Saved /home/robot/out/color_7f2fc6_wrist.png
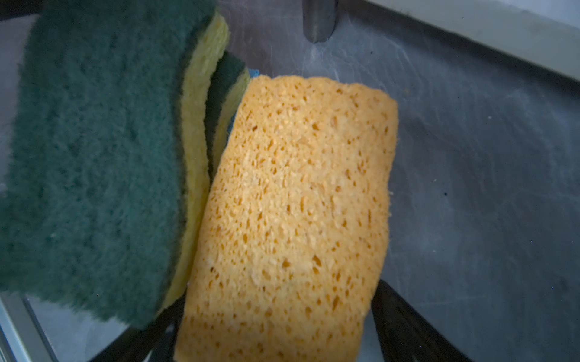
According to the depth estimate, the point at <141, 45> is 74 millimeters from the camera.
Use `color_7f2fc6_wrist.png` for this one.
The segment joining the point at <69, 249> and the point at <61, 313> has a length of 143 millimeters.
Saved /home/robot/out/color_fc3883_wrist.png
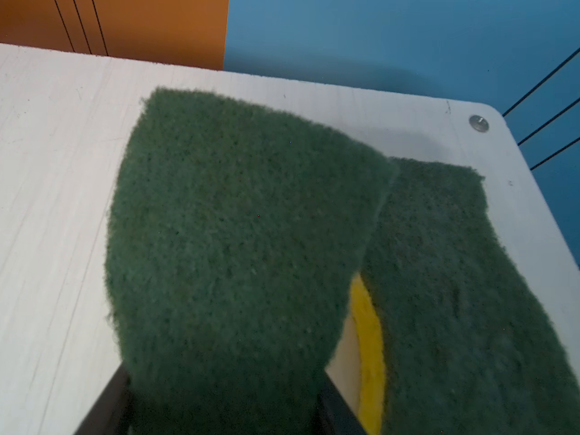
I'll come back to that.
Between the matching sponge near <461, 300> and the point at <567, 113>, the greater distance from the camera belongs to the point at <567, 113>.
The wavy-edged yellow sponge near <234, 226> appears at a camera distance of 77 millimeters.
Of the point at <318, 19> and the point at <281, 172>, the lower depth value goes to the point at <281, 172>.
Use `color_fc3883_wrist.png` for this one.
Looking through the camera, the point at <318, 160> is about 80 millimeters away.
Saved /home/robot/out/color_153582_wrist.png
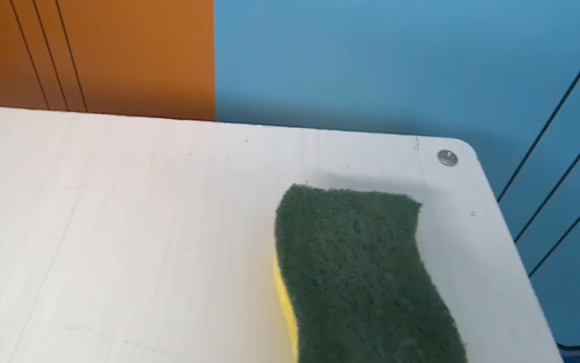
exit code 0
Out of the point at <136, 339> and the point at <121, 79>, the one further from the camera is the point at <121, 79>.
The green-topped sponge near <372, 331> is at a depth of 173 millimeters.
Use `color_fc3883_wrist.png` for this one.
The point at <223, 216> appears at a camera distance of 77 millimeters.
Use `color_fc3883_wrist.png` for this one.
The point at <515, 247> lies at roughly 186 millimeters from the camera.
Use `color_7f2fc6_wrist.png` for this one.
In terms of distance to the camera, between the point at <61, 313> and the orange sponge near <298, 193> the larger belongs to the point at <61, 313>.
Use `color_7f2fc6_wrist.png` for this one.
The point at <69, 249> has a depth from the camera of 68 millimeters.
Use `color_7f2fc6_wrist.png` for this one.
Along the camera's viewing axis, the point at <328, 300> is 70 millimeters out.
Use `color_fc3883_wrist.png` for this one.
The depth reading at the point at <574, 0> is 279 millimeters.
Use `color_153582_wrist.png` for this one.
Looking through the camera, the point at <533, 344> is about 204 millimeters away.
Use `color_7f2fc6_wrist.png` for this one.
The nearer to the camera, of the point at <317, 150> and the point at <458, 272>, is the point at <317, 150>.
